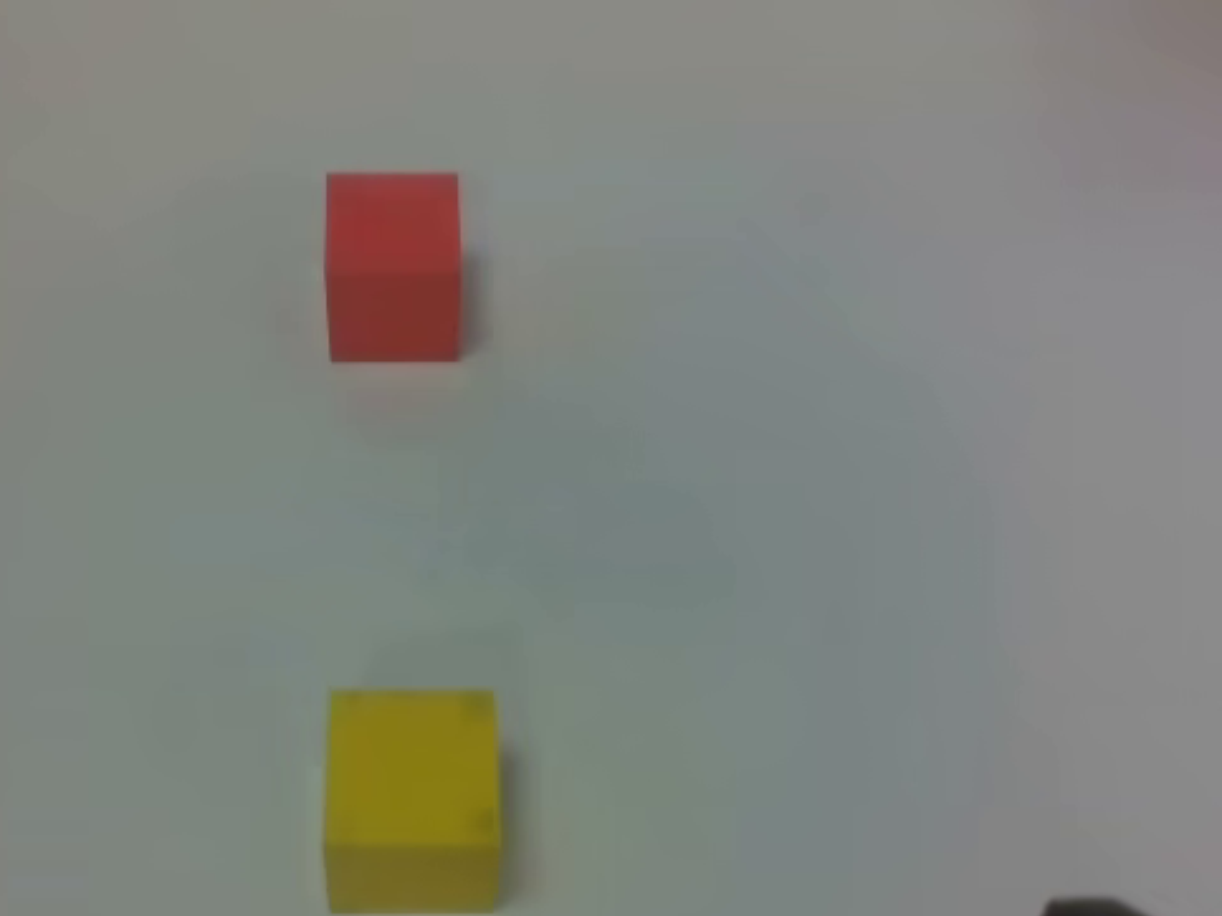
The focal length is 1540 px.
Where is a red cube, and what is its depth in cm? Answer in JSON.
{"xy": [393, 261], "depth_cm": 43.9}
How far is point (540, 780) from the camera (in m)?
0.392
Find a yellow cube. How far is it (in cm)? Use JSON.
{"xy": [408, 798], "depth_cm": 34.6}
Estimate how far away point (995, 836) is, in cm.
38.5
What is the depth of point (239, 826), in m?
0.383
